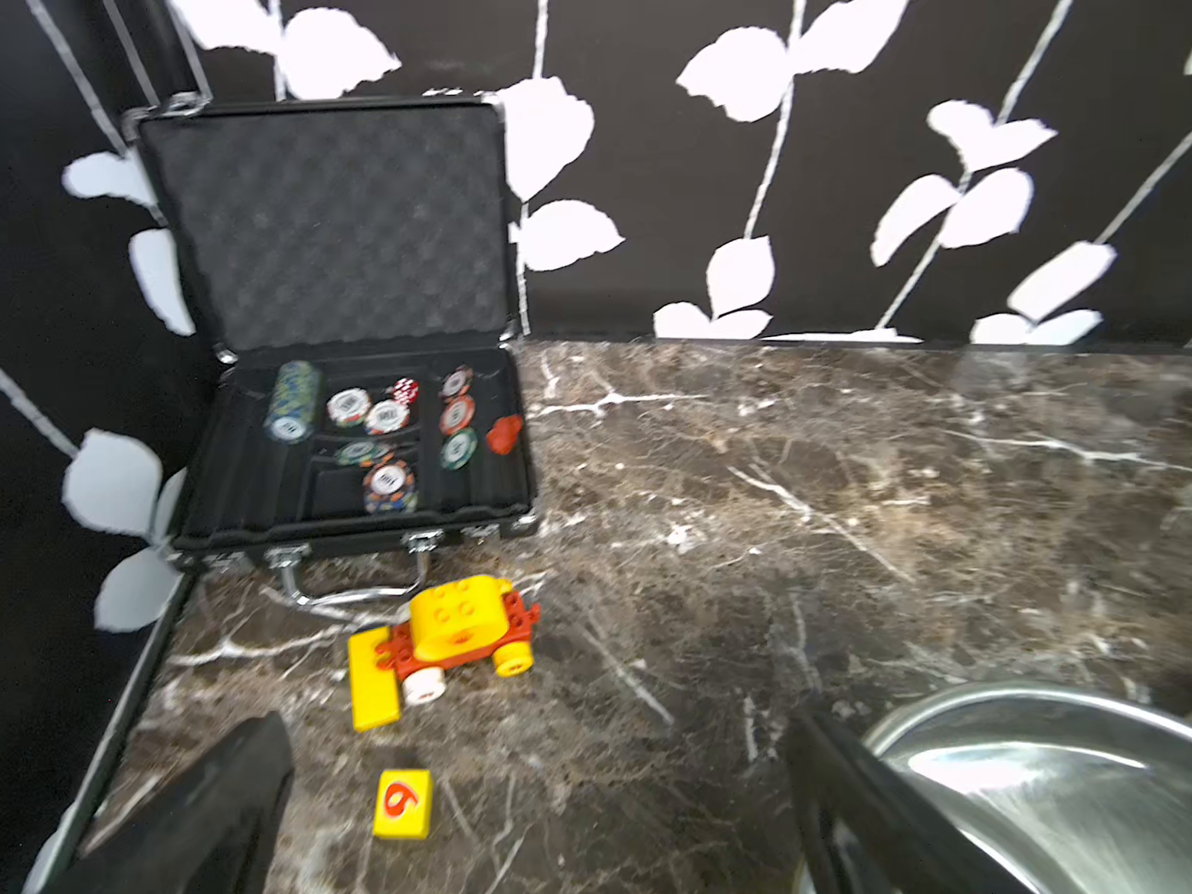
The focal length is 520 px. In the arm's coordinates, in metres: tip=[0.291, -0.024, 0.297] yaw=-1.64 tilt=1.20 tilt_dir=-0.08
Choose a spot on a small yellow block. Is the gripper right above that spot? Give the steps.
Small yellow block: pixel (401, 805)
Spot straight below the gripper: (524, 874)
Offset right in the picture ≈ -0.072 m
Offset up in the picture ≈ 0.028 m
Picture right, in the arm's axes = (cos(yaw), sin(yaw)) = (cos(-1.64), sin(-1.64)) = (-0.069, -0.998)
Picture up, in the arm's axes = (-sin(yaw), cos(yaw)) = (0.998, -0.069)
Move = offset right × picture right + offset up × picture up = -0.072 × (-0.069, -0.998) + 0.028 × (0.998, -0.069) = (0.033, 0.070) m
New position = tip + move = (0.291, -0.024) + (0.033, 0.070) = (0.324, 0.046) m
Distance to move = √(0.033² + 0.070²) = 0.077 m
Lined up (within 0.02 m)? 0.077 ≥ 0.02, so no
